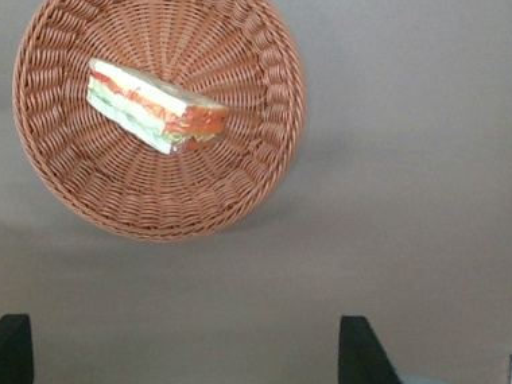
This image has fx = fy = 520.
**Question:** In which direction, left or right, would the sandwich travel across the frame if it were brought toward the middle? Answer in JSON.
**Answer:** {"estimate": "right"}

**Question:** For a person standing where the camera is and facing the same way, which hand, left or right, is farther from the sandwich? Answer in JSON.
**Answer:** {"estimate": "right"}

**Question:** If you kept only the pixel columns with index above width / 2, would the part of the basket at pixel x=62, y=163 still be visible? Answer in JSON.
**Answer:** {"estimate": "no"}

